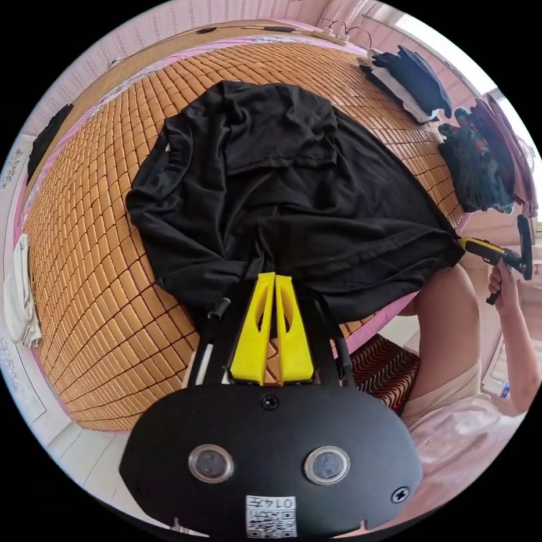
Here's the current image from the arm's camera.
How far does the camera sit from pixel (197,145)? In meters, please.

Its depth is about 0.210 m.

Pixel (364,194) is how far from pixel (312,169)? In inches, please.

roughly 3.9 in

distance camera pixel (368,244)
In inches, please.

9.1 in, roughly.

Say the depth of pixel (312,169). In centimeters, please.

Its depth is about 22.2 cm.

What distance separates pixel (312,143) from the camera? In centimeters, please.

Roughly 21.8 cm.

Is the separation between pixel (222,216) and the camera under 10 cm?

no

